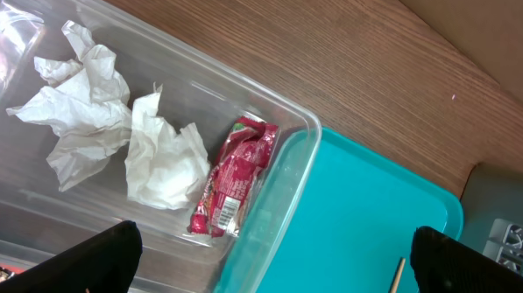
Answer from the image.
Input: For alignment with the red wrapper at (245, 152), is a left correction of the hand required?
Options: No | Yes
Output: Yes
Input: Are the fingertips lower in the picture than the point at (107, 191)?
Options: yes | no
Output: yes
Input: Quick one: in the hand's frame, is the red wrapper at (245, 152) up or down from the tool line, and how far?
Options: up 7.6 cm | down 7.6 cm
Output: down 7.6 cm
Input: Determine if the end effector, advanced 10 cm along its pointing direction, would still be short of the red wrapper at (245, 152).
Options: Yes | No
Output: Yes
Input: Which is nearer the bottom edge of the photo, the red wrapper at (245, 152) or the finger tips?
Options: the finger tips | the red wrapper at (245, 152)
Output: the finger tips
